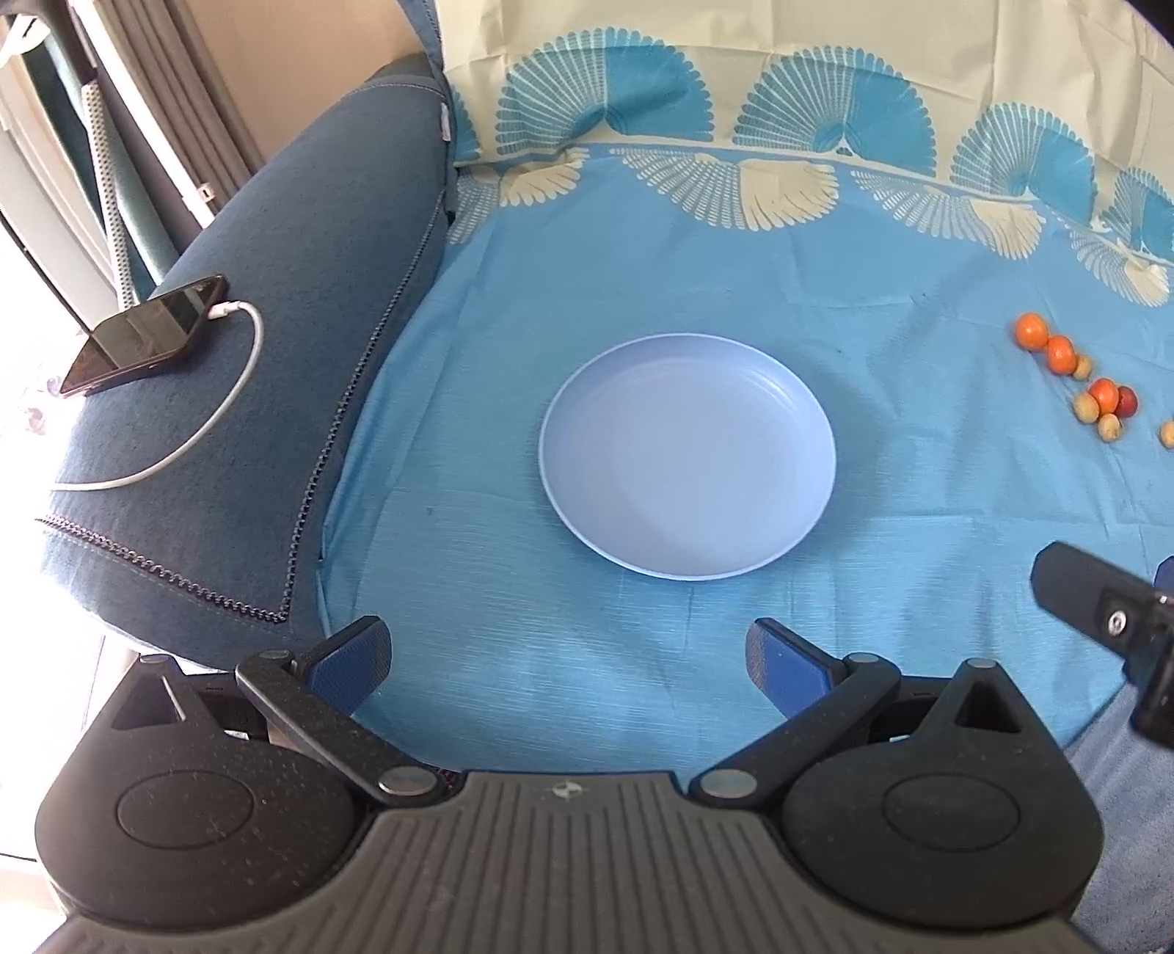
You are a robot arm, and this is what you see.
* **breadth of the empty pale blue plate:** 7.6 inches.
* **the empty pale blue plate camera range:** 14.0 inches.
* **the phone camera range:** 10.5 inches.
